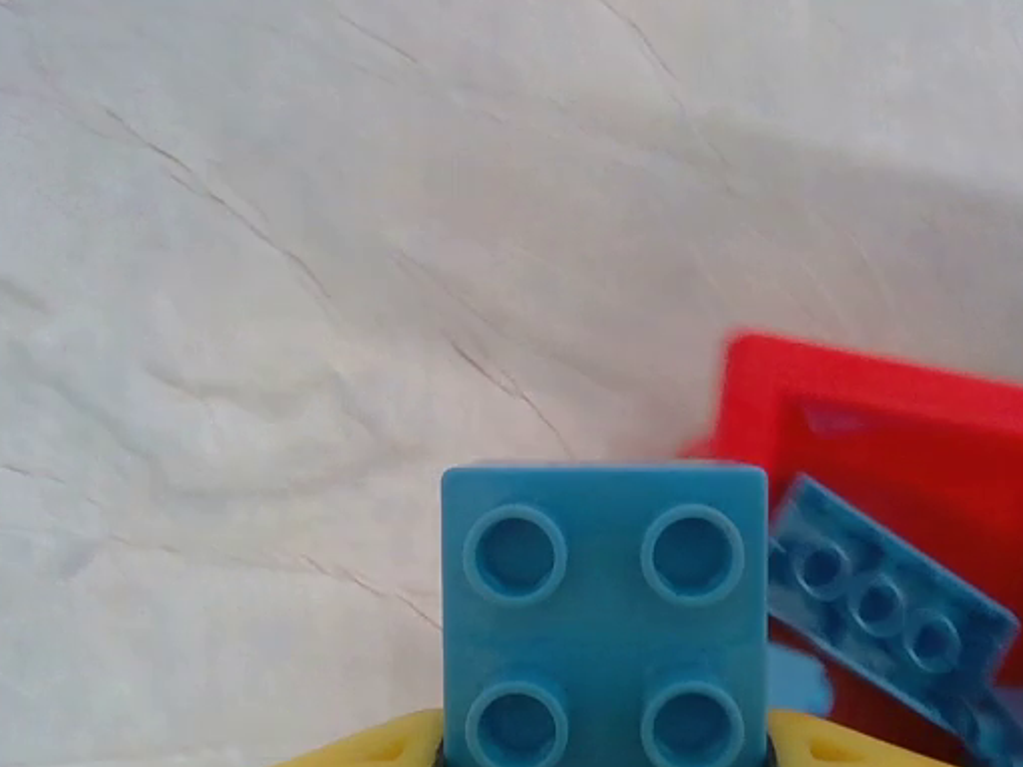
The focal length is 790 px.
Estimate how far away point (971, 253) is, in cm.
22.3
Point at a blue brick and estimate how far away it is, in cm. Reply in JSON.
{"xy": [604, 587], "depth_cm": 7.7}
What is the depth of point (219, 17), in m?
0.202
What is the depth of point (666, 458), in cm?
20.6
